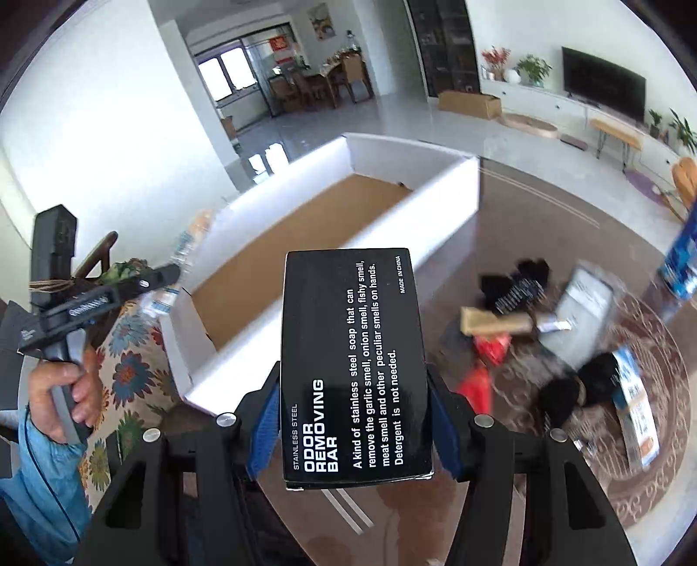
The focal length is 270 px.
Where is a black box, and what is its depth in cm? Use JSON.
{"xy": [354, 390], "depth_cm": 9.4}
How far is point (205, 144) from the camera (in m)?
1.49
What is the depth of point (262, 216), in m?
0.49
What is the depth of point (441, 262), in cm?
36.1
